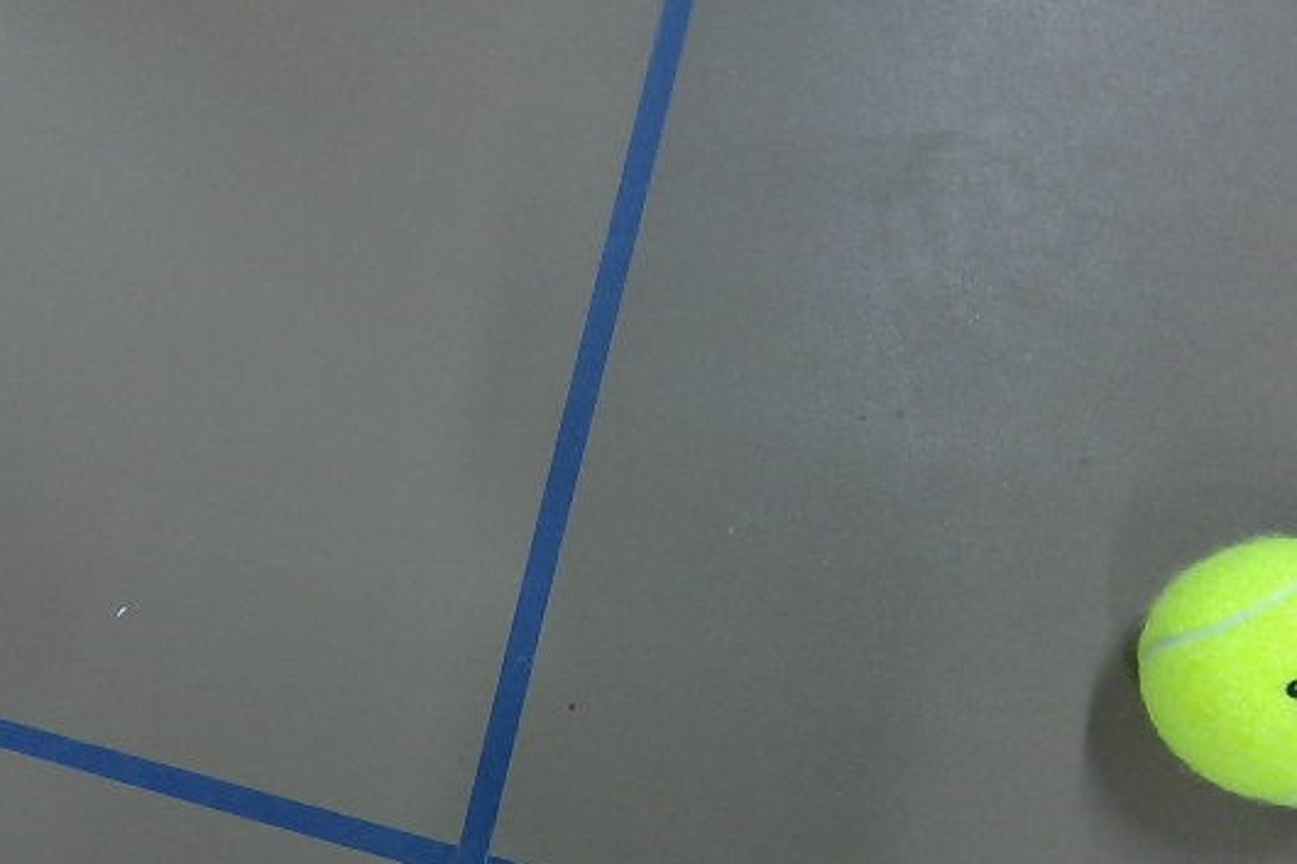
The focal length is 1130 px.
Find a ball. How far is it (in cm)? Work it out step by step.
Position in the image: (1217, 644)
Opposite edges: (1217, 554), (1217, 784)
Size in pixels = 784 - 554 = 230 px
True size: about 6.0 cm
Depth = focal length * true size / size in pixels = 1130 * 6.0 / 230 = 29.5 cm
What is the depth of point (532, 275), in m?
0.390
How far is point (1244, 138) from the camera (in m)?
0.347
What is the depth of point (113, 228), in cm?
42.7
